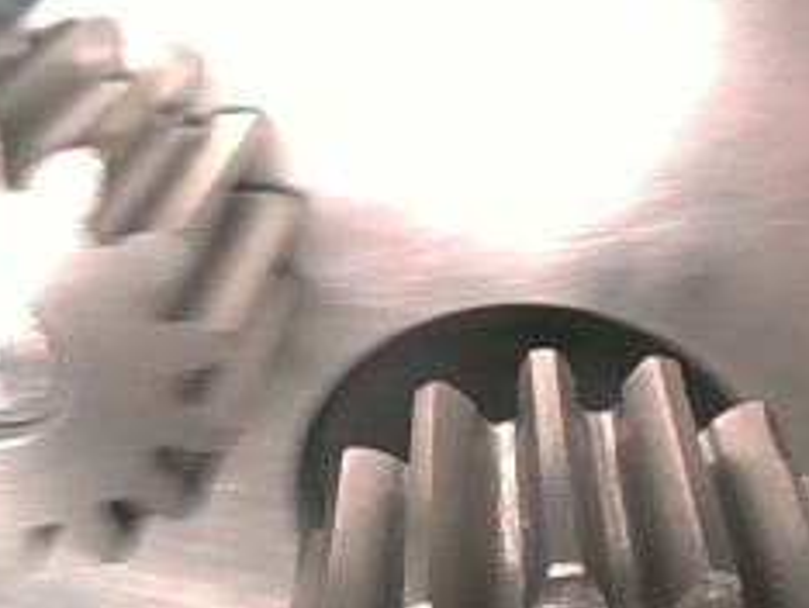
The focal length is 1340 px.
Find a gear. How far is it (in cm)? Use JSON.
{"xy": [12, 278], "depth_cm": 10.1}
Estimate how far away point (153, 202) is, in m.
0.107
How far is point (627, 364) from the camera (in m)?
0.136
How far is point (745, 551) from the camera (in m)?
0.085
